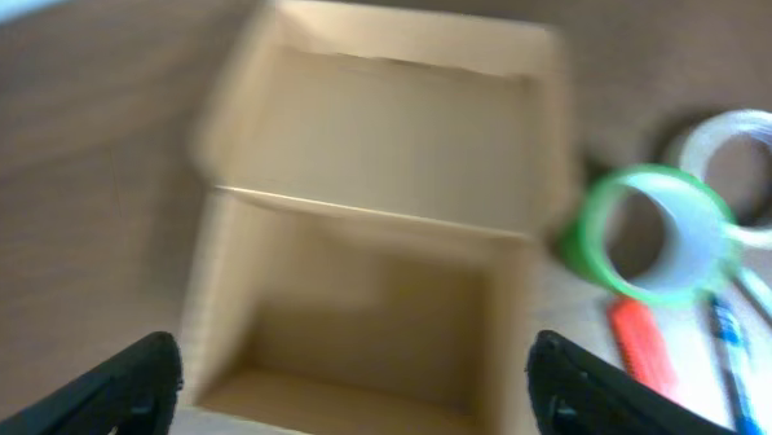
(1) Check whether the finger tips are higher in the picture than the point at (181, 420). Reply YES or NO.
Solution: YES.
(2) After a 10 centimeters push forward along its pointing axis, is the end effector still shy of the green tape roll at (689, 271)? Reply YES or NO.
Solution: YES.
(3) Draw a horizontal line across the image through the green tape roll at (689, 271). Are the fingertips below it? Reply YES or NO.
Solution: YES.
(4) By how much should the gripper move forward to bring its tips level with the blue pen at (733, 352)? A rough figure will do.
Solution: About 15 centimeters along the axis.
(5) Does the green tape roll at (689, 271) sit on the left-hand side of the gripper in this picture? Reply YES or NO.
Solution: NO.
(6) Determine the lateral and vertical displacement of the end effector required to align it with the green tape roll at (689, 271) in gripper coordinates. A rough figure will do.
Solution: Move 23 centimeters to the right and 9 centimeters down.
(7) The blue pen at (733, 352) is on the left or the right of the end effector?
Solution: Right, I think.
